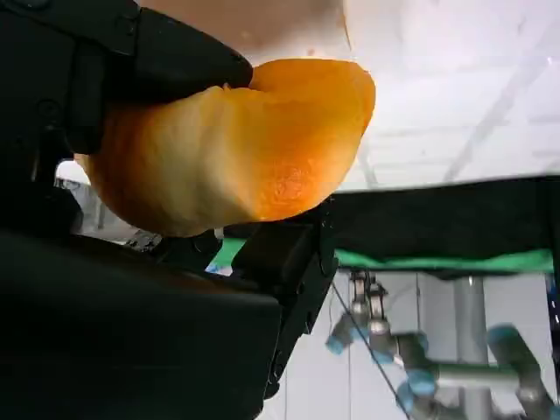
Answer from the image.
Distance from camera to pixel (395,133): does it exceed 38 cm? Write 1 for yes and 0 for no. 0
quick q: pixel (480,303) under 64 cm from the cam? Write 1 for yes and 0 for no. 0
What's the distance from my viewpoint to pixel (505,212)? 68.7 cm
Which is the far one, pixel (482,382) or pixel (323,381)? pixel (323,381)
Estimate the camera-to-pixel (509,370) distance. 104.9 cm
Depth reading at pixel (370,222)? 75.8 cm
